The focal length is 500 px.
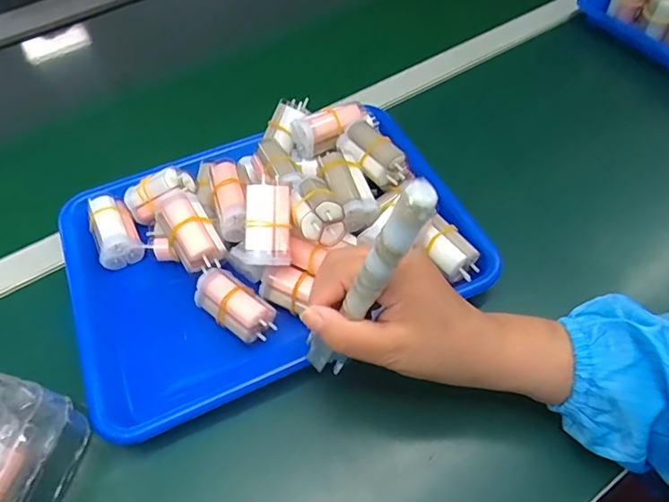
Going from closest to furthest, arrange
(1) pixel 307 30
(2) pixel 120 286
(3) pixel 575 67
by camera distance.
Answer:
(2) pixel 120 286
(3) pixel 575 67
(1) pixel 307 30

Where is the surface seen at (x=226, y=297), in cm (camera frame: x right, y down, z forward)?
(-8.4, 3.6, 39.2)

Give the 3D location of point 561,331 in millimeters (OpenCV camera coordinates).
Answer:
(150, 53, 332)

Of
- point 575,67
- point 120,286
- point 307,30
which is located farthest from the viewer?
point 307,30

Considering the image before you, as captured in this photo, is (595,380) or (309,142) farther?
(309,142)

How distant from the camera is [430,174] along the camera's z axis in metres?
0.48

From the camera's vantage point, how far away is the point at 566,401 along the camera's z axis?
324 mm

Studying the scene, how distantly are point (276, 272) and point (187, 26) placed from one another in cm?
136.7

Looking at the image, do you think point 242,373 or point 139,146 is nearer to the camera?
point 242,373

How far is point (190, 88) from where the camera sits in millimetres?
1696

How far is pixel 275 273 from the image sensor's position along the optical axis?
1.333 ft

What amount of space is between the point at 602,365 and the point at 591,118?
0.55m

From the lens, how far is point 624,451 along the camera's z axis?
314 millimetres

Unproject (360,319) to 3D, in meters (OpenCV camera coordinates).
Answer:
(0.016, 0.040, 0.296)

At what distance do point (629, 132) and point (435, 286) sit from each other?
0.54 m

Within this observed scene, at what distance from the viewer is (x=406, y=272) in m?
0.29

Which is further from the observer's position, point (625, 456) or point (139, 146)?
point (139, 146)

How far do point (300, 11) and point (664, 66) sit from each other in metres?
1.07

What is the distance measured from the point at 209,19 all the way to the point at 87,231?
4.154 feet

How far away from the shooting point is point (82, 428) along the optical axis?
1.115 feet

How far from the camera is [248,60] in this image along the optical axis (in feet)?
5.30

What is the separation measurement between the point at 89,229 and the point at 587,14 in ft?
2.15

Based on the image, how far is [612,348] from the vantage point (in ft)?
1.03
